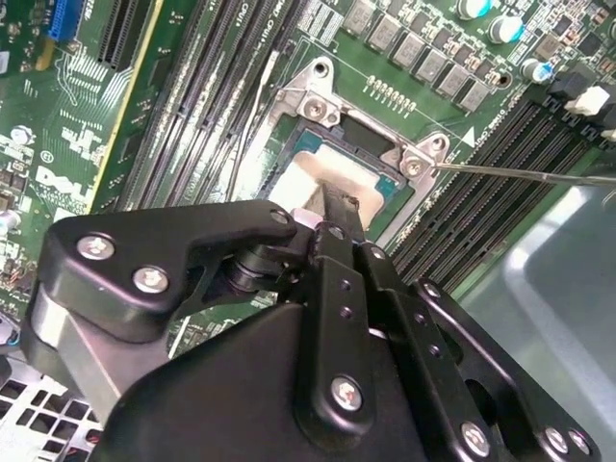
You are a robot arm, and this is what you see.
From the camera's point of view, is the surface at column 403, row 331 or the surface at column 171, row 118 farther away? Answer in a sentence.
The surface at column 171, row 118 is the more distant one.
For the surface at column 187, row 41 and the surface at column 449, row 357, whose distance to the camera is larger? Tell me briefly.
The surface at column 187, row 41, I'd say.
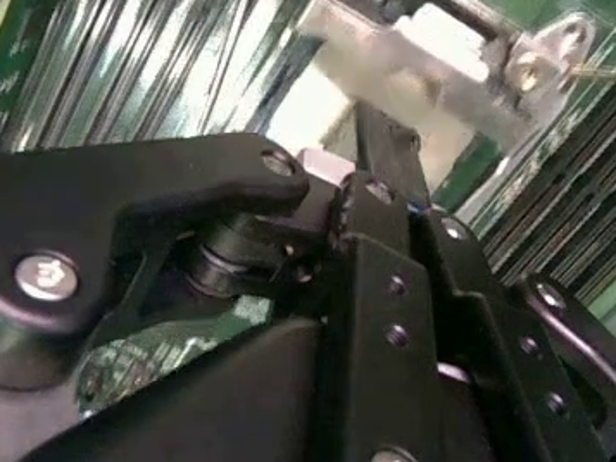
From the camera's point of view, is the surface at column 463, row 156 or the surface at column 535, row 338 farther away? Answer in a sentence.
The surface at column 463, row 156 is the more distant one.
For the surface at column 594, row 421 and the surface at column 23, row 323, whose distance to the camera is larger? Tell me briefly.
The surface at column 594, row 421, I'd say.
